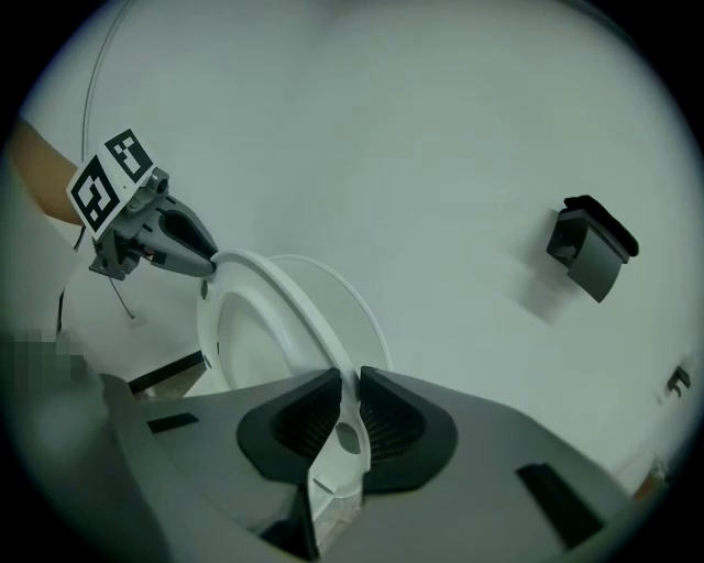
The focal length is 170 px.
In this image, the depth of the spot at (x=200, y=231) is roughly 17.2cm.
The distance between the lens and the spot at (x=330, y=251) is 54.6cm.
The segment joining the spot at (x=355, y=156) and the spot at (x=377, y=312) has a length of 48.5cm.
Measured point to point, the spot at (x=377, y=157) and the spot at (x=240, y=196) are 55.4cm apart.
Comparing the spot at (x=240, y=196) and the spot at (x=435, y=253), the more distant object is the spot at (x=240, y=196).
